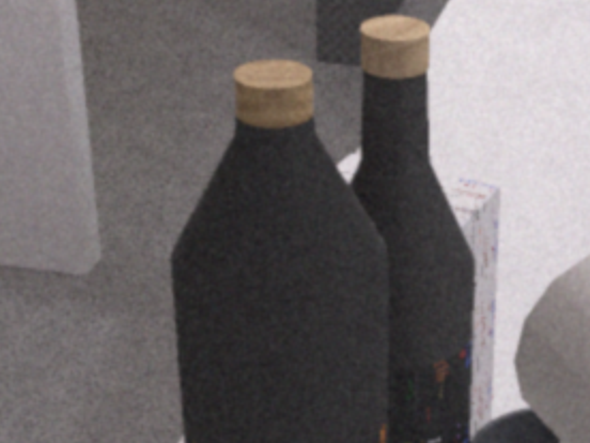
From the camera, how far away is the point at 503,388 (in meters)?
0.997

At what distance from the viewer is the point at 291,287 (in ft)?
2.071

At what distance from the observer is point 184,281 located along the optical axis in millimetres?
650

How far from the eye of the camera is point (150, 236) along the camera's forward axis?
2.530 metres
